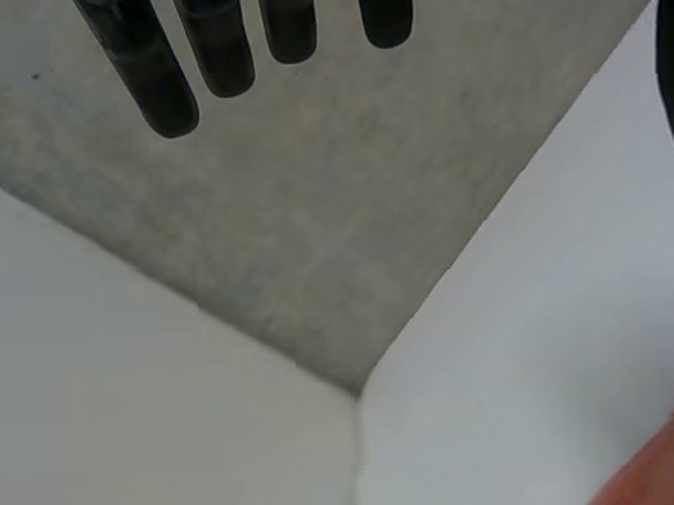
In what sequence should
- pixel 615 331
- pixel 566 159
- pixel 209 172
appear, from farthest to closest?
pixel 209 172
pixel 566 159
pixel 615 331

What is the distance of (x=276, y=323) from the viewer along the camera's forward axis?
2.324ft

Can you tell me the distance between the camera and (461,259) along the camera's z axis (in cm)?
66.0

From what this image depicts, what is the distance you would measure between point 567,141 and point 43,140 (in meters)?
0.54

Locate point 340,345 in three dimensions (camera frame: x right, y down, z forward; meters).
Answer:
(0.006, 0.109, 0.715)

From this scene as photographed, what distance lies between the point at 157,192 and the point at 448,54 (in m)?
0.34

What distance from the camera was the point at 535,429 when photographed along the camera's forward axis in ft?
1.16

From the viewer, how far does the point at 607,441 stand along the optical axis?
292mm

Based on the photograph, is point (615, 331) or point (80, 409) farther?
point (80, 409)

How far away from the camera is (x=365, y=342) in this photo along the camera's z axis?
0.71 metres

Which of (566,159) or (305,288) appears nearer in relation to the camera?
(566,159)

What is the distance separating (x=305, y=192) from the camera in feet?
2.17

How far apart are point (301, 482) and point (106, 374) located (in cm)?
18.4

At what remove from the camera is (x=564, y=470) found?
30.8 centimetres

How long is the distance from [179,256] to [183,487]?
301mm

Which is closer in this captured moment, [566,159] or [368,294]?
[566,159]

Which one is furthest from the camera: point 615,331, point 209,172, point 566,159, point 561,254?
point 209,172

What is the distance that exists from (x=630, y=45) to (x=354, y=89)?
0.926 feet

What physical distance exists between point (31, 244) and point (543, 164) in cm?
51.1

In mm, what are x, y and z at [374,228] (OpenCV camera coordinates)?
(43, -27, 673)

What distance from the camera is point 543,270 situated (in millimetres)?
461

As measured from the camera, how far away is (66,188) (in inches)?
26.26

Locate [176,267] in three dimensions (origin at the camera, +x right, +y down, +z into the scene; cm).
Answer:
(-17.7, 1.6, 69.0)
